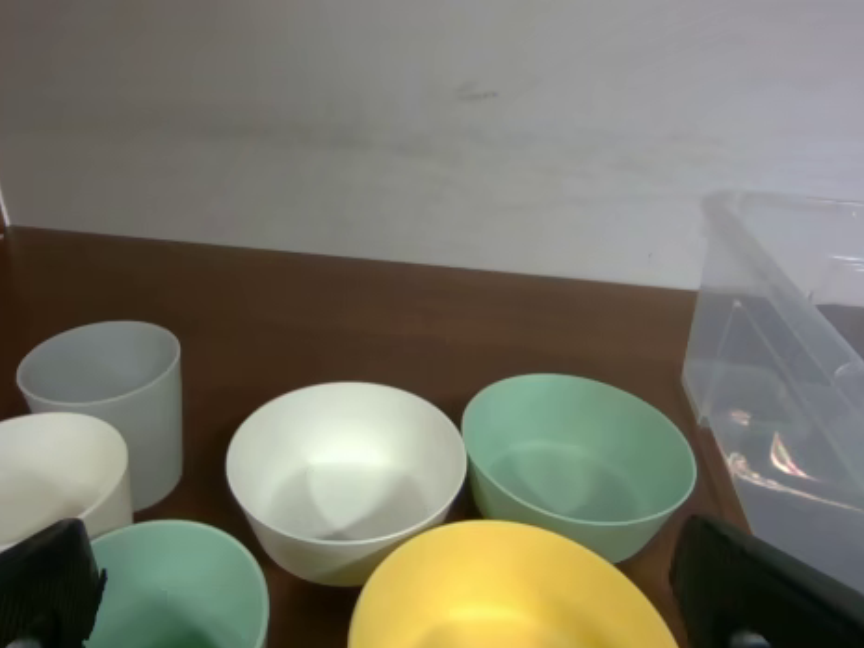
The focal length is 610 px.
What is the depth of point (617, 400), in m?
0.355
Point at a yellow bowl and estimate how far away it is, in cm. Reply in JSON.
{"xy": [491, 595], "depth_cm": 26.6}
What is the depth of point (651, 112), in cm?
52.9
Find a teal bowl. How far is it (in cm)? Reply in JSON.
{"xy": [186, 600], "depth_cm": 22.0}
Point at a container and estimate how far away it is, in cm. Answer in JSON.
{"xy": [833, 368], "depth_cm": 23.7}
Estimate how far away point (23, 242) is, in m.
0.649
